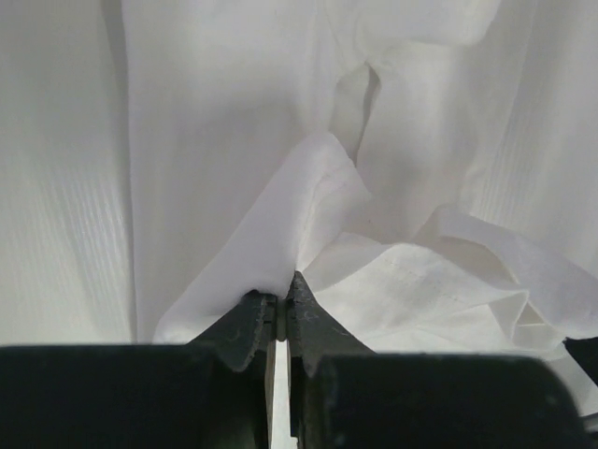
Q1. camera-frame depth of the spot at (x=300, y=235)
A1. Its depth is about 0.148 m.

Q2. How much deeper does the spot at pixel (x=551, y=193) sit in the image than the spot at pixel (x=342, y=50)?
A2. My estimate is 0.098 m.

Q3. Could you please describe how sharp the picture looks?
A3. The picture looks somewhat soft, with little fine detail.

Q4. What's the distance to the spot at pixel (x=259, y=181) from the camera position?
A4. Roughly 0.240 m.

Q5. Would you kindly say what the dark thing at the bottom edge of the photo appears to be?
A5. It appears to be the black gripper, with its fingers meeting near the middle.

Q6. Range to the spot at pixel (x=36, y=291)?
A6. About 0.222 m from the camera.

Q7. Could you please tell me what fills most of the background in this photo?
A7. Pale, whitish fabric

